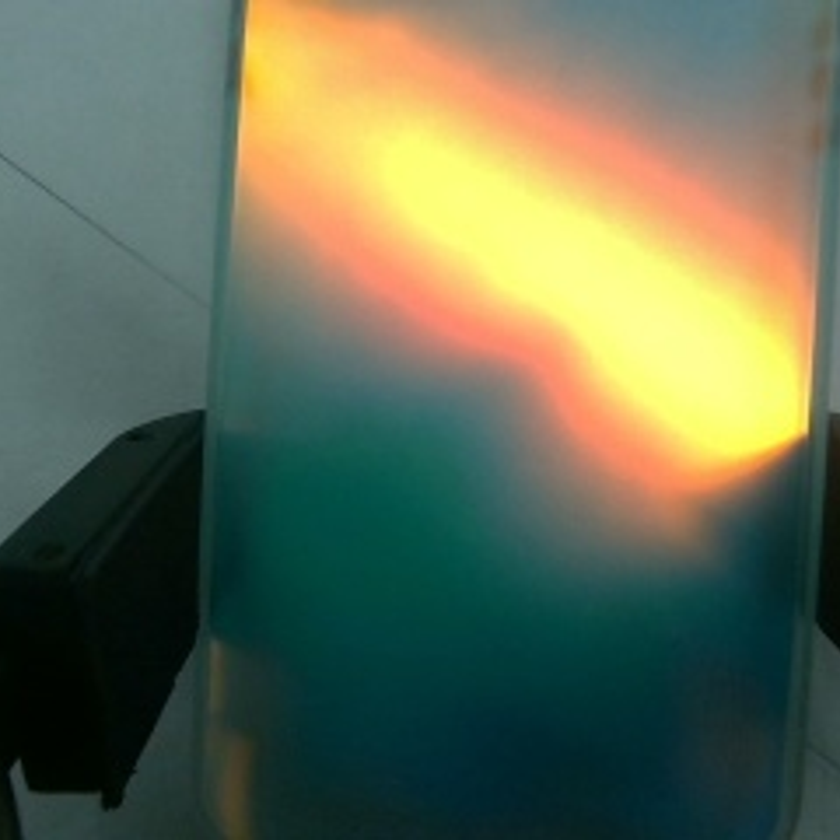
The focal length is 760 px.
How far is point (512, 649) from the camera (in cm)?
8.4
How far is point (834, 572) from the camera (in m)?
0.081
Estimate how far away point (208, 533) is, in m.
0.085
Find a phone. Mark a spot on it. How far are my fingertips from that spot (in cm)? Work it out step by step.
Where the fingertips would meet: at (492, 463), depth ≈ 11.2 cm
Phone: at (512, 404), depth ≈ 8.4 cm
Ahead = object depth − fingertip depth = 8.4 − 11.2 = -2.8 cm
Right of the fingertips ≈ 0.0 cm
Down from the fingertips ≈ -0.8 cm
Straight-line distance = √(ahead² + right² + down²) = √((-2.8)² + 0.0² + (-0.8)²) = 2.9 cm
